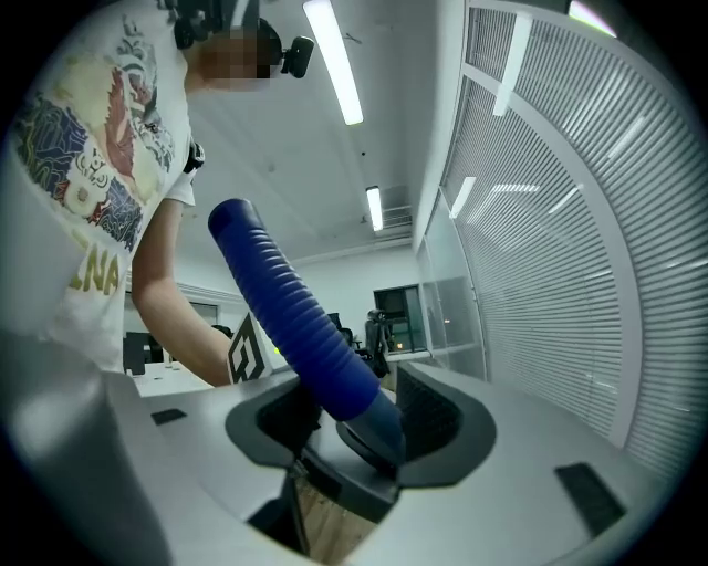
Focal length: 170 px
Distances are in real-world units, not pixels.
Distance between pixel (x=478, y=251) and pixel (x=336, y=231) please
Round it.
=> ~372cm.
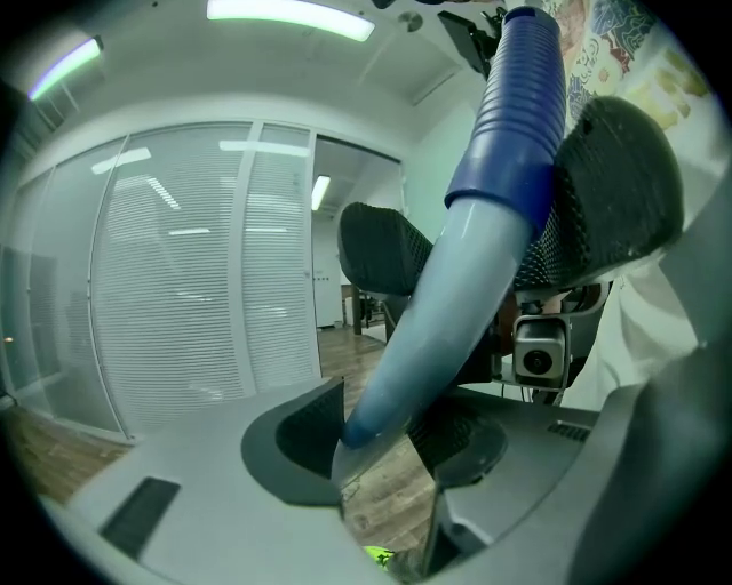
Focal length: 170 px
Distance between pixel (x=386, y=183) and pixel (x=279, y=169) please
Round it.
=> ~207cm.
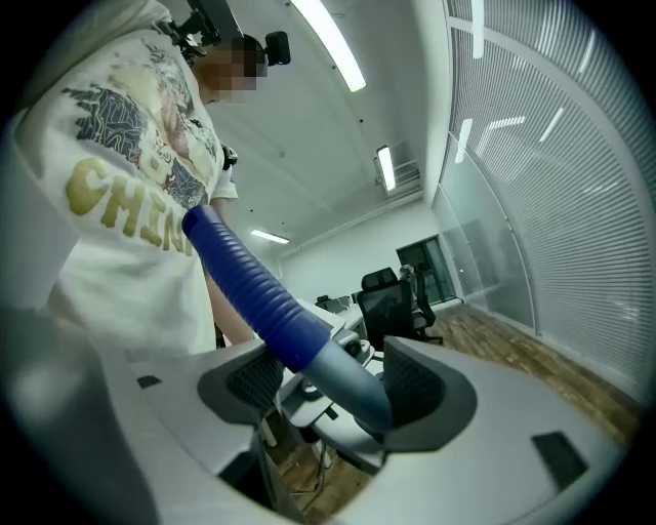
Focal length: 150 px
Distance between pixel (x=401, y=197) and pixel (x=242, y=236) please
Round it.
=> ~459cm.
